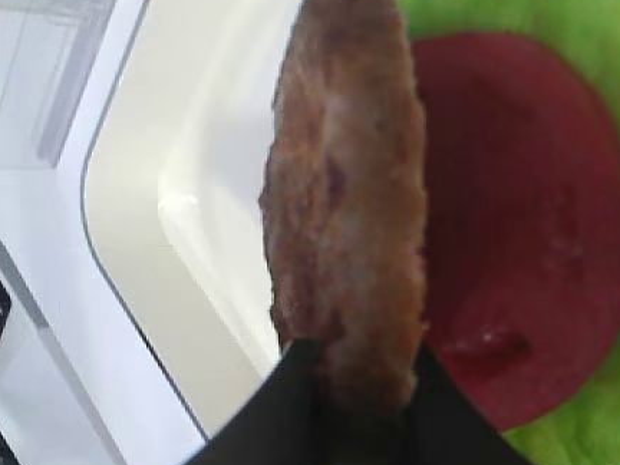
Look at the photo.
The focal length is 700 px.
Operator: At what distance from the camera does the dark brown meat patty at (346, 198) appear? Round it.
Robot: Roughly 4 inches from the viewpoint.
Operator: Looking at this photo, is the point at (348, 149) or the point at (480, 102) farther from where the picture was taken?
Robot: I'd go with the point at (480, 102).
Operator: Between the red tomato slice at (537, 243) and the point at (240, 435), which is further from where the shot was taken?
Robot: It would be the red tomato slice at (537, 243).
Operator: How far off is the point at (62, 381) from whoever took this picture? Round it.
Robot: That's 17 inches.
